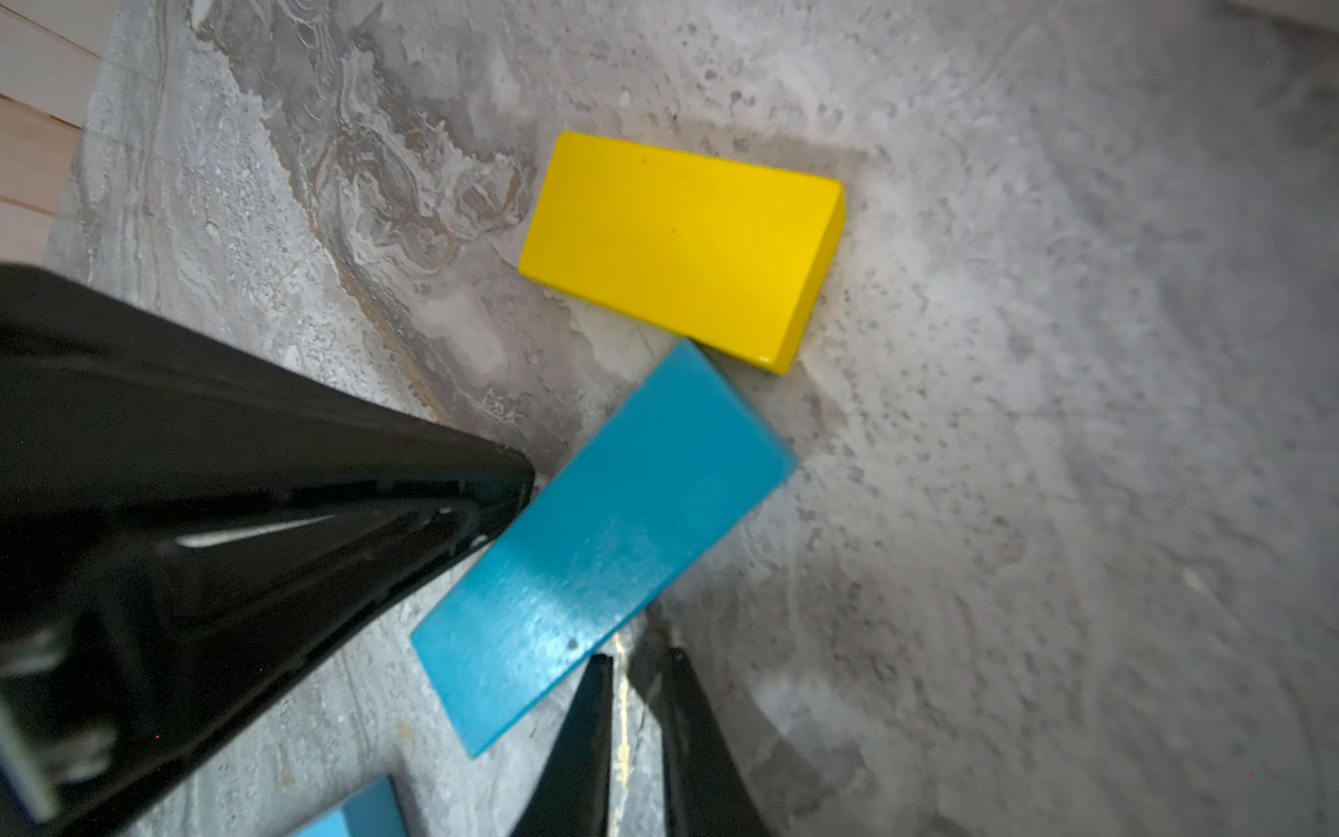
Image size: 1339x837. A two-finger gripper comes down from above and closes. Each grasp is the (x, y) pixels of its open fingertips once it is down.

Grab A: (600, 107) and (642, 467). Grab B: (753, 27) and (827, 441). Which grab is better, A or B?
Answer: A

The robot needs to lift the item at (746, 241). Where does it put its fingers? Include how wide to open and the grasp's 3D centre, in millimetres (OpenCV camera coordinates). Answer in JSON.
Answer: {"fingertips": [[609, 435], [721, 119]], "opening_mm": 64, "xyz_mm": [4, -25, 97]}

